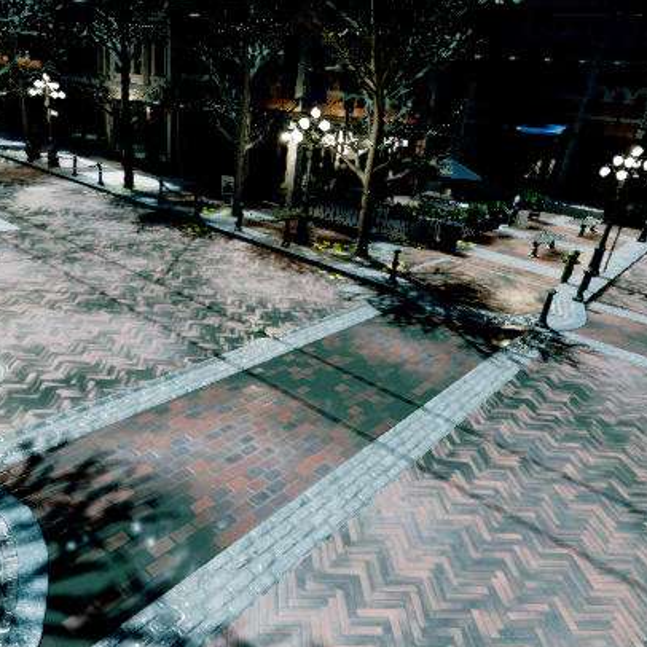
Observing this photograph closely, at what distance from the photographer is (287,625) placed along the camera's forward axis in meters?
4.16

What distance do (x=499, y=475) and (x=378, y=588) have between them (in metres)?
2.59

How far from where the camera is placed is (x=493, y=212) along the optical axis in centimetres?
2019

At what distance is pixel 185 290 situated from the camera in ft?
36.4

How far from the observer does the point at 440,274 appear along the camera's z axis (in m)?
14.3

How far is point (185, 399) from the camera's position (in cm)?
712

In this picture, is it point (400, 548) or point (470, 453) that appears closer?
point (400, 548)

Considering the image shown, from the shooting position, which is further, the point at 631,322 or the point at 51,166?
the point at 51,166

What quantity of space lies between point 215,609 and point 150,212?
15588mm

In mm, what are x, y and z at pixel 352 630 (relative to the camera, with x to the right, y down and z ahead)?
(245, 2617, 4205)

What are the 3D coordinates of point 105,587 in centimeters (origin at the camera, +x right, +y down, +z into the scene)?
(-190, 230, 421)

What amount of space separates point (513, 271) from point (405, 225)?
4.93m

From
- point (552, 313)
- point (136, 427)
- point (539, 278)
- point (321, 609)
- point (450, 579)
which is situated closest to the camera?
point (321, 609)

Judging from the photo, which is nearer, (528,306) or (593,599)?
(593,599)

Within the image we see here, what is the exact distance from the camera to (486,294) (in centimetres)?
1341

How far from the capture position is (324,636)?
411cm

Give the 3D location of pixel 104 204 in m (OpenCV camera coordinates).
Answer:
(-7.72, -4.12, 17.79)

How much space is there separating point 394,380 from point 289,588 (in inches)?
178

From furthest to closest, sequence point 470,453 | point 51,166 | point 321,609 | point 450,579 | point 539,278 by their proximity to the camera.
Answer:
point 51,166, point 539,278, point 470,453, point 450,579, point 321,609

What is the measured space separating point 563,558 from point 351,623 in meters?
2.51

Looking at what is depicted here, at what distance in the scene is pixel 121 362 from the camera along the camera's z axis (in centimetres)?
784

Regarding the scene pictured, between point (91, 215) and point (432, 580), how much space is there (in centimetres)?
1530

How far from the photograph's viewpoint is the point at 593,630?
4567 millimetres
